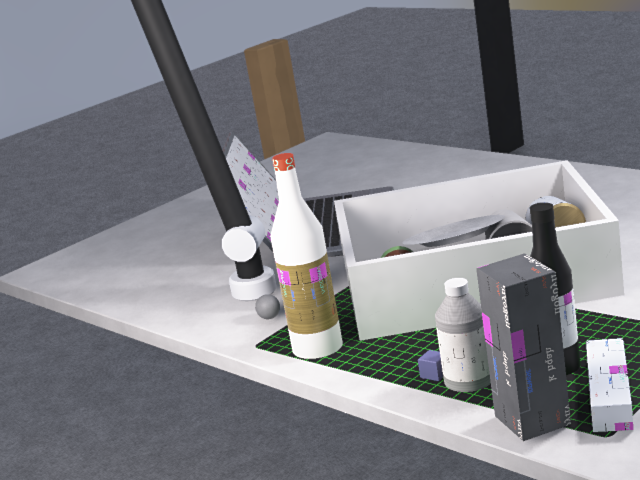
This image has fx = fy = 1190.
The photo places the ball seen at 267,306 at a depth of 1.89 m.
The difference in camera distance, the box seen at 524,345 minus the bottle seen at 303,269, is -0.29 m.
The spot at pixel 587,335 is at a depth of 1.68 m.
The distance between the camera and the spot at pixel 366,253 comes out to 2.04 m.
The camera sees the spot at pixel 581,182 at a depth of 1.91 m.
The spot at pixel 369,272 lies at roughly 1.75 m from the camera.
